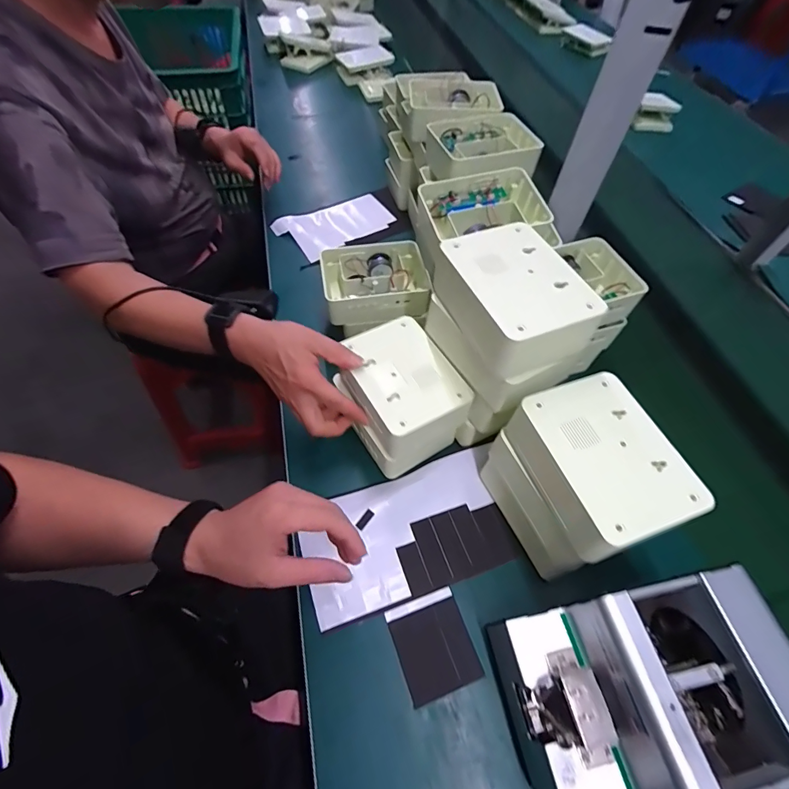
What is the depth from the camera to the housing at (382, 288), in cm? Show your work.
Edge pixels: (324, 296), (428, 274)
True size across the view ≈ 15.2 cm
Apparent size = sqrt((428 - 324)^2 + (296 - 274)^2) = 106 px
Focal length ≈ 410 px
Distance = focal length * true size / apparent size = 410 * 15.2 / 106 = 58.8 cm
